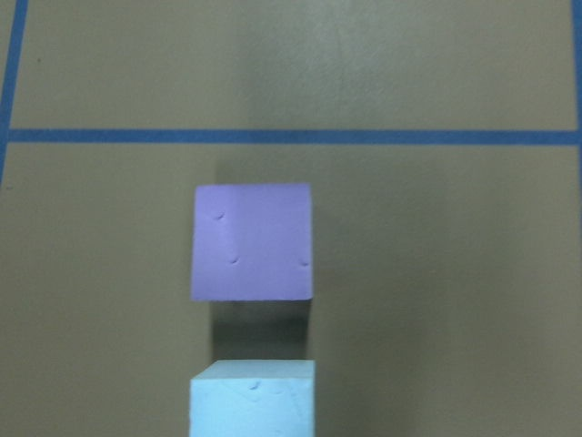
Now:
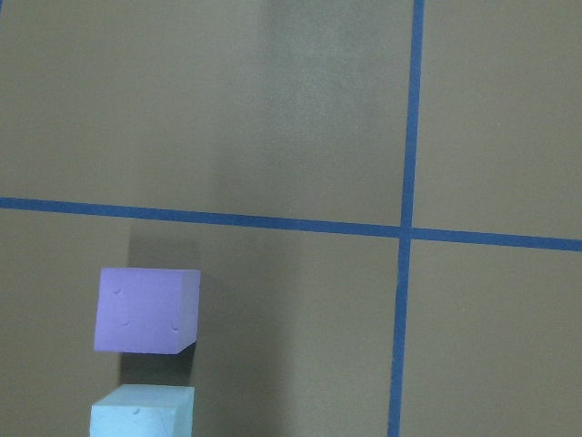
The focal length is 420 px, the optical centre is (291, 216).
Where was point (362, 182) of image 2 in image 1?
[518, 77]
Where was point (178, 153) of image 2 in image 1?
[271, 58]
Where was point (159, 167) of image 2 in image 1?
[248, 77]
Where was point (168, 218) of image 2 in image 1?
[264, 141]
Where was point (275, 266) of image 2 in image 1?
[412, 193]
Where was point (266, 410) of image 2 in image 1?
[417, 388]
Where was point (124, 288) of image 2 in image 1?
[228, 211]
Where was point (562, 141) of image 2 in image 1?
out of view
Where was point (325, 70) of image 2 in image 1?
out of view
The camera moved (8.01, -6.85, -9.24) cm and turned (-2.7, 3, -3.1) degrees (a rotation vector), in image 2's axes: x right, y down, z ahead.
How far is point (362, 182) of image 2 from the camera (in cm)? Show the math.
Match in image 1: (518, 77)
Lens distortion: small
Corrected for the turn = (518, 77) rotated by (2.7, -3, 3.1) degrees = (501, 71)
Shift in x = 501 - 362 = 139 px
Pixels from centre = 501 - 291 = 210 px
Depth = (focal length * move right - pixels from centre * move ahead) / shift = (420 * 8.01 - 210 * (-9.24)) / 139 = (3364.2 - (-1940.4)) / 139 = 5304.6 / 139 = 38.2 cm
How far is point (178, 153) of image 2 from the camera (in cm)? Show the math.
Match in image 1: (271, 58)
Lens distortion: small
Corrected for the turn = (271, 58) rotated by (2.7, -3, 3.1) degrees = (258, 33)
Shift in y = 33 - 153 = -120 px
Pixels from centre = 33 - 216 = -183 px
Depth = (focal length * move down - pixels from centre * move ahead) / shift = (420 * (-6.85) - (-183) * (-9.24)) / (-120) = (-2877 - 1690.92) / (-120) = -4567.92 / (-120) = 38.1 cm
